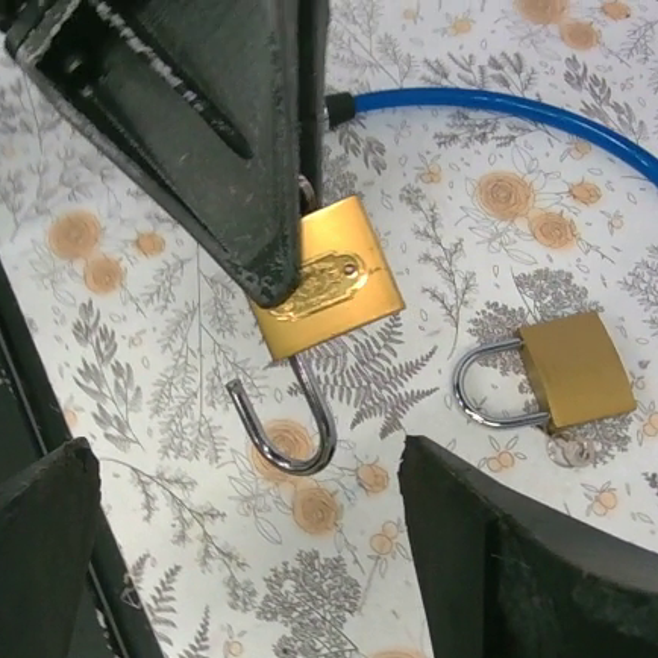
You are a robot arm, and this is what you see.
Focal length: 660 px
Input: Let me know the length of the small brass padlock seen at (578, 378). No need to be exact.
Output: About 10 centimeters
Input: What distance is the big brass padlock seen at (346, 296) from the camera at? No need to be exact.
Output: About 16 centimeters
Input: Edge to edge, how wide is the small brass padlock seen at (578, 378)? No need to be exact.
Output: About 7 centimeters
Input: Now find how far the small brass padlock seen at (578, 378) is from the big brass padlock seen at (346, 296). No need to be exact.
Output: About 28 centimeters
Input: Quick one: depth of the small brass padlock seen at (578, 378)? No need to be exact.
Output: About 39 centimeters
